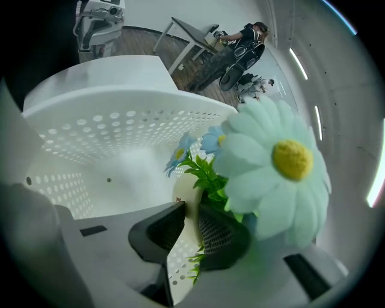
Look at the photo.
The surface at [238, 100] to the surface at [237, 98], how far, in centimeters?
11.0cm
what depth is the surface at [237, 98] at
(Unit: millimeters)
3112mm
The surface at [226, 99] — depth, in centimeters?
241.9cm
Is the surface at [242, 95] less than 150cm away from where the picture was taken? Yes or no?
No
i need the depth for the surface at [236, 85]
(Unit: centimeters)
337.5cm
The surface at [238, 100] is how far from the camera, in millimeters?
3136mm
